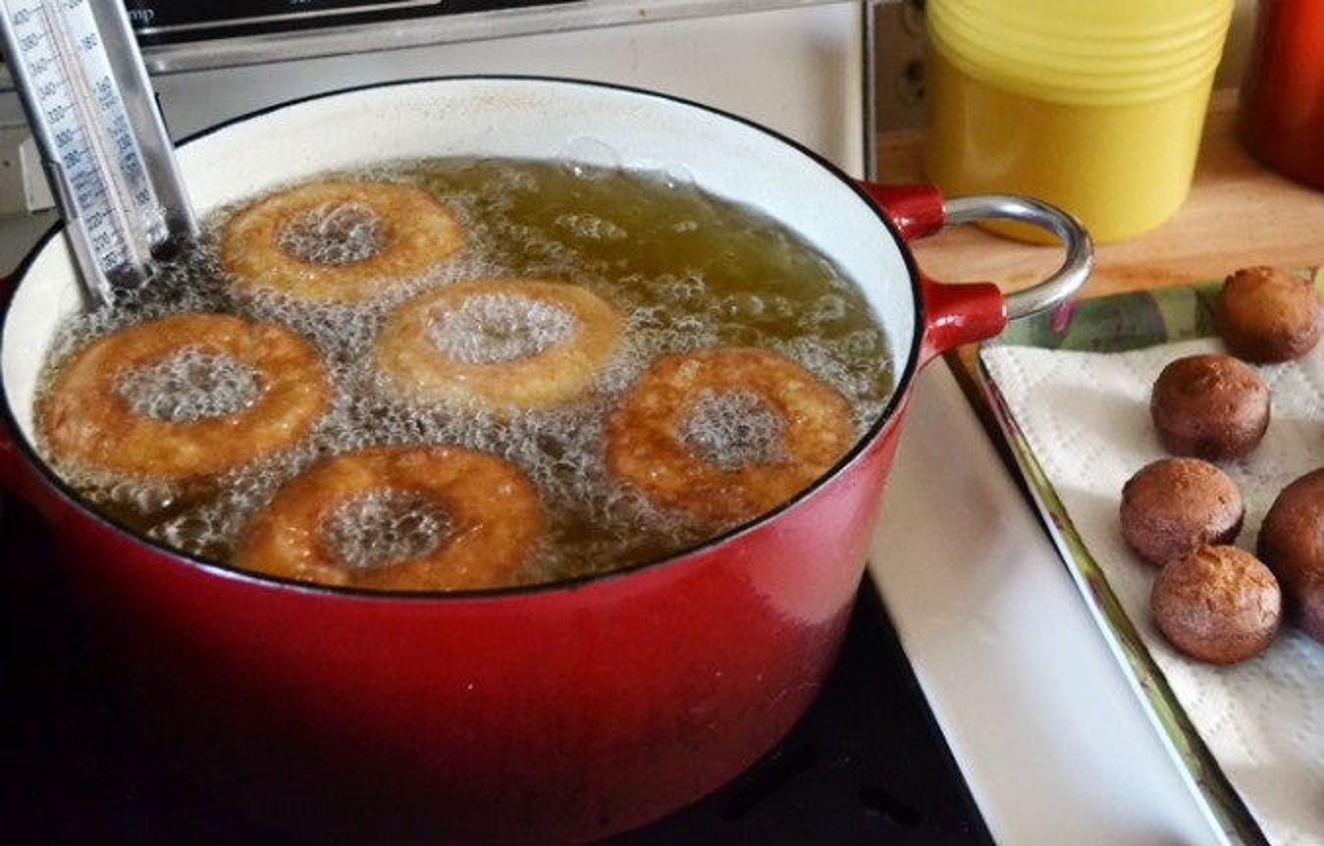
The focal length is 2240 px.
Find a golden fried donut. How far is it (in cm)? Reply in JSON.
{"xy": [389, 497], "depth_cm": 61.2}
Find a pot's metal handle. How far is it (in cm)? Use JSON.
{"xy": [1040, 220], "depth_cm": 67.0}
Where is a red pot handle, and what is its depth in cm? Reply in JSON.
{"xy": [983, 297], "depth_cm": 62.1}
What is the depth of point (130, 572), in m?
0.556
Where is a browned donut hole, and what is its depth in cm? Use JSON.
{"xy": [1217, 605], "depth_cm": 63.3}
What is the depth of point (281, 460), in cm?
62.9
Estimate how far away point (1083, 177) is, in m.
0.800
